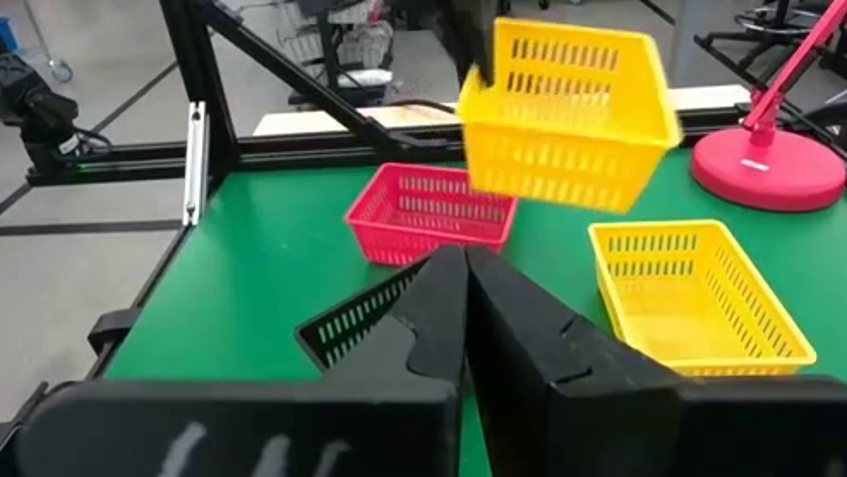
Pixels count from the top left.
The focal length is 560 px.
Input: I want to know the distance between the gripper fingertips and the skewed black basket at (x=342, y=325). Roughly is fine. Spell it out.
Output: three hundred thirty-one millimetres
Input: Would you say the yellow basket at (x=559, y=62) is left or right of the gripper?
Output: right
Input: How far should the end effector advance along its axis to be level with the yellow basket at (x=559, y=62)? Roughly is fine. Spell it out.
Output: three hundred three millimetres
